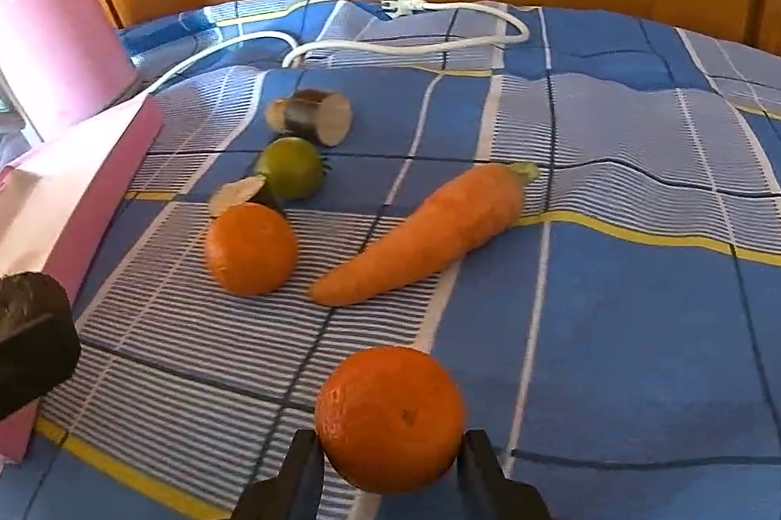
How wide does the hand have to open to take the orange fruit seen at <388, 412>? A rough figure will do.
Approximately 4 cm.

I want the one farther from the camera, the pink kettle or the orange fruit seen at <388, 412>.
The pink kettle, it's more distant.

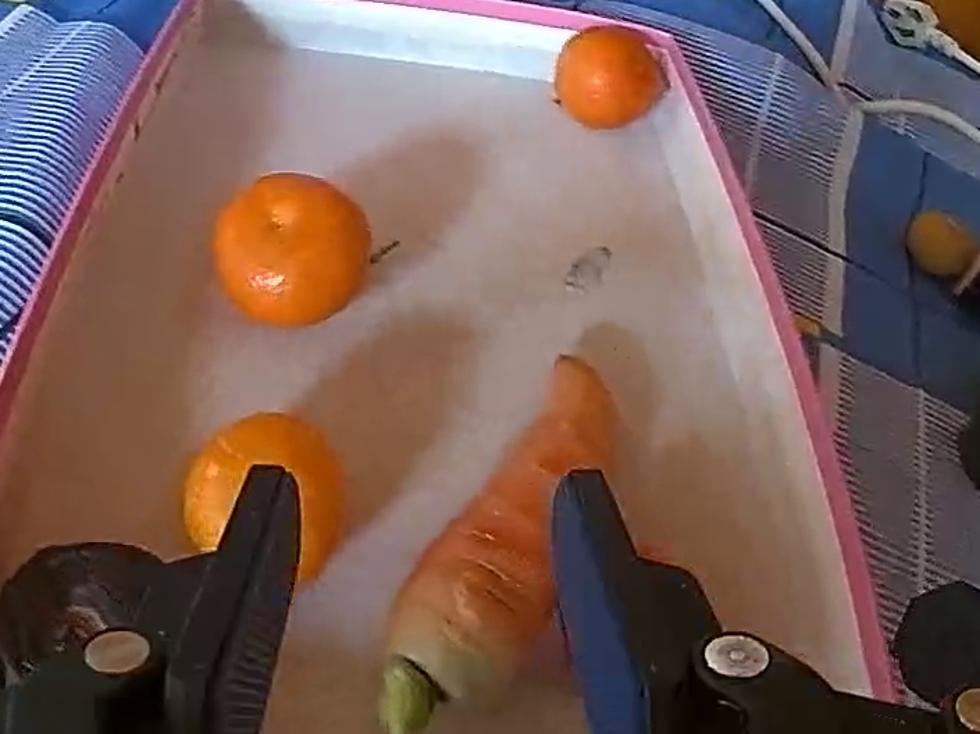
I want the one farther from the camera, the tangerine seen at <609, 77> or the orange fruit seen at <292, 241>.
The tangerine, it's more distant.

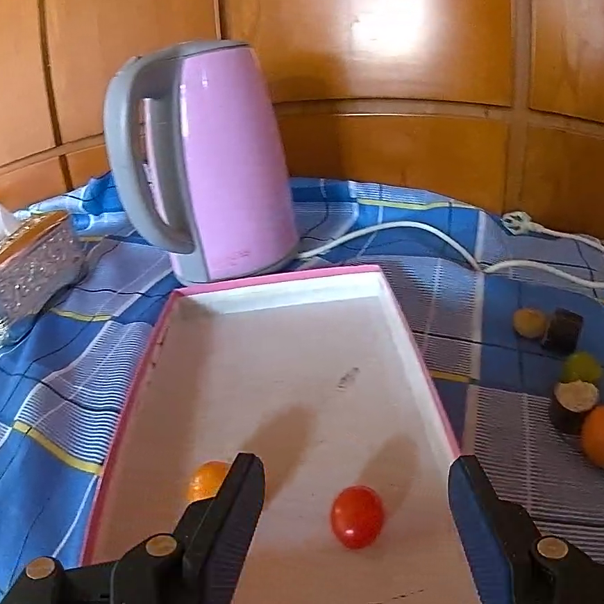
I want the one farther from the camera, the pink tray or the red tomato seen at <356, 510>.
The pink tray, it's more distant.

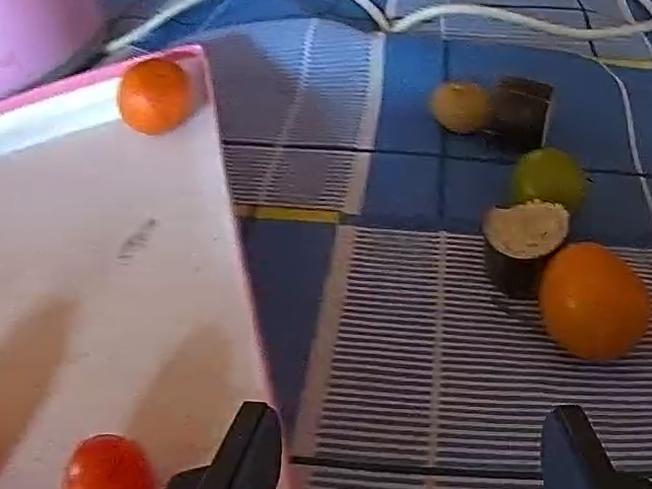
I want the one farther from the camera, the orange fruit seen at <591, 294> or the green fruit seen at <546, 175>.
The green fruit, it's more distant.

